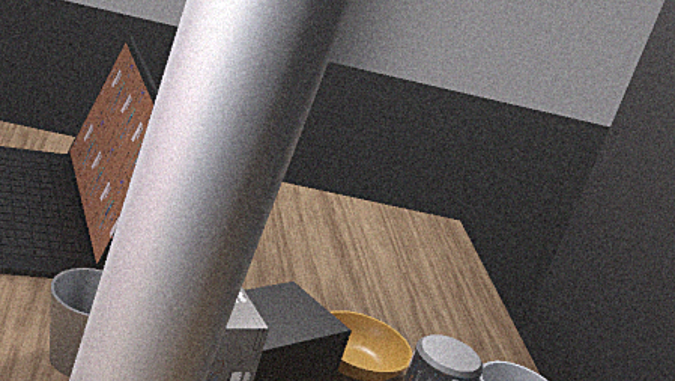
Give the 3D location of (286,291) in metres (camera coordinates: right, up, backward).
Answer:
(-0.054, -0.105, -1.066)

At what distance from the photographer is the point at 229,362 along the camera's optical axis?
2.597 ft

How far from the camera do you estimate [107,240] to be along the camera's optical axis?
3.727 ft

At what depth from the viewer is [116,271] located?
557mm

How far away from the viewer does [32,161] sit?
1.34 m

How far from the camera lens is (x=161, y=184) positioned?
525mm

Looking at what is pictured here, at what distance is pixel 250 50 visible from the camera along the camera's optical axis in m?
0.48

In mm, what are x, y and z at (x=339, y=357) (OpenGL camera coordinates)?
(0, -170, -1044)

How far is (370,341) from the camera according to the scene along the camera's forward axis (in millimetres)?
1189

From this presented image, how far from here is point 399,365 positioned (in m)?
1.15

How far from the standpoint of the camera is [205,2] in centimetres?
48.7
